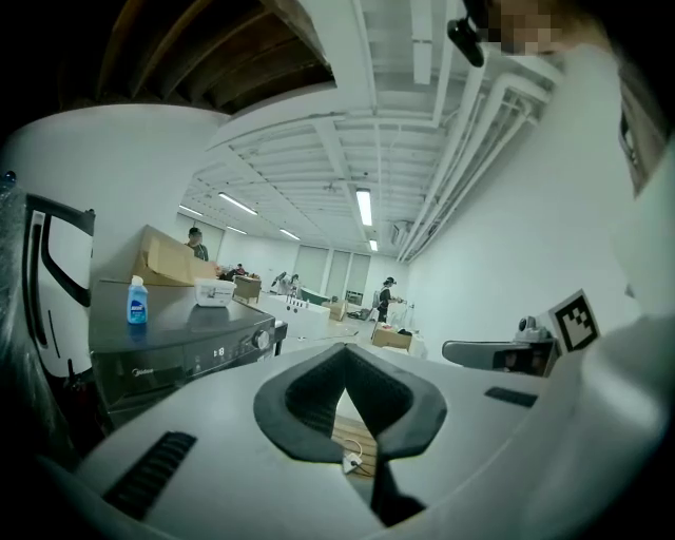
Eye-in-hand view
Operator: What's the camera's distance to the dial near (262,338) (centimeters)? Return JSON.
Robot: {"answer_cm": 50.2}
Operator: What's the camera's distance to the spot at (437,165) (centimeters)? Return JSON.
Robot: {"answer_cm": 146.6}
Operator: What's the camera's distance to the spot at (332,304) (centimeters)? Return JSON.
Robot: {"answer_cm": 503.3}
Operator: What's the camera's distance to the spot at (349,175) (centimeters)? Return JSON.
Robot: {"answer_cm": 211.6}
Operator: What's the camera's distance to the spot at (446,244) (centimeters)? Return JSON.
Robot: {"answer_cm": 230.8}
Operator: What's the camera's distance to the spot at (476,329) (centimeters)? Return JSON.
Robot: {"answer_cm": 114.5}
